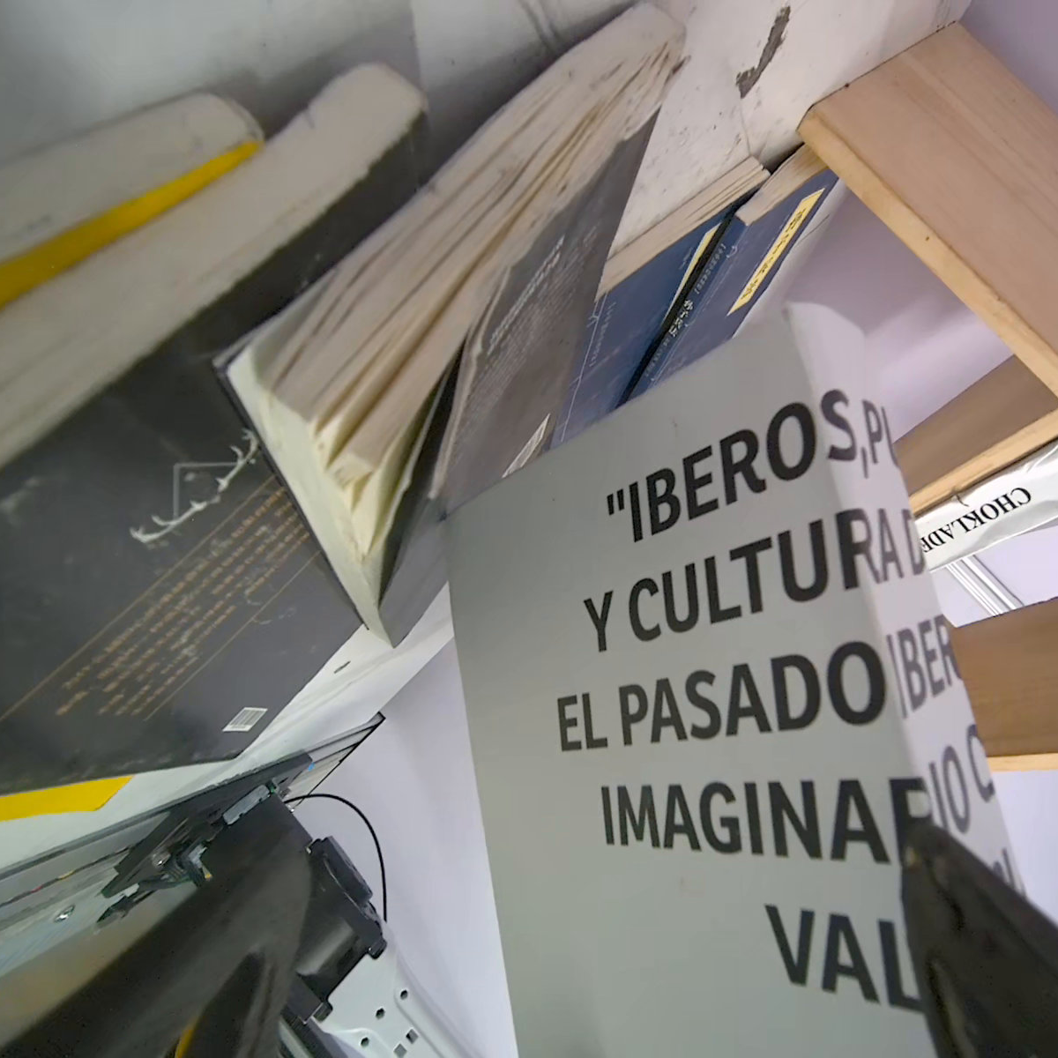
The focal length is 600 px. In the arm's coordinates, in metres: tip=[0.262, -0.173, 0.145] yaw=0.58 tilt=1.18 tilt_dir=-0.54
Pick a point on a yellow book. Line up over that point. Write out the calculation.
Yellow book: pixel (27, 253)
Where the gripper would land: (194, 418)
Error right in the image ≈ 0.005 m (measured in the arm's xy plane; from this camera angle, the point appears left of the landing spot)
Error up in the image ≈ 0.022 m
Image right, in the arm's axes = (cos(yaw), sin(yaw)) = (cos(0.58), sin(0.58)) = (0.836, 0.548)
Image up, in the arm's axes = (-sin(yaw), cos(yaw)) = (-0.548, 0.836)
Move = error right * image right + error up * image up = 0.005 * (0.836, 0.548) + 0.022 * (-0.548, 0.836) = (-0.008, 0.021) m
Goal = tip + move = (0.262, -0.173) + (-0.008, 0.021) = (0.254, -0.152) m
Length of the move = sqrt((-0.008)^2 + 0.021^2) = 0.022 m
Lined up already (within 0.02 m)? 0.022 >= 0.02, so no
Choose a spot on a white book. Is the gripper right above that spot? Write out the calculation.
White book: pixel (677, 697)
Where the gripper would land: (194, 418)
Error right in the image ≈ 0.025 m
Error up in the image ≈ -0.045 m
Image right, in the arm's axes = (cos(yaw), sin(yaw)) = (cos(0.58), sin(0.58)) = (0.836, 0.548)
Image up, in the arm's axes = (-sin(yaw), cos(yaw)) = (-0.548, 0.836)
Move = error right * image right + error up * image up = 0.025 * (0.836, 0.548) + (-0.045) * (-0.548, 0.836) = (0.046, -0.024) m
Goal = tip + move = (0.262, -0.173) + (0.046, -0.024) = (0.308, -0.197) m
Length of the move = sqrt(0.046^2 + (-0.024)^2) = 0.052 m
Lined up (within 0.02 m)? 0.052 >= 0.02, so no
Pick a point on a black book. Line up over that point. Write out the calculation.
Black book: pixel (82, 587)
Where the gripper would land: (194, 418)
Error right in the image ≈ -0.035 m
Error up in the image ≈ -0.008 m
Image right, in the arm's axes = (cos(yaw), sin(yaw)) = (cos(0.58), sin(0.58)) = (0.836, 0.548)
Image up, in the arm's axes = (-sin(yaw), cos(yaw)) = (-0.548, 0.836)
Move = error right * image right + error up * image up = -0.035 * (0.836, 0.548) + (-0.008) * (-0.548, 0.836) = (-0.025, -0.026) m
Goal = tip + move = (0.262, -0.173) + (-0.025, -0.026) = (0.237, -0.199) m
Length of the move = sqrt((-0.025)^2 + (-0.026)^2) = 0.036 m
Lined up already (within 0.02 m)? 0.036 >= 0.02, so no
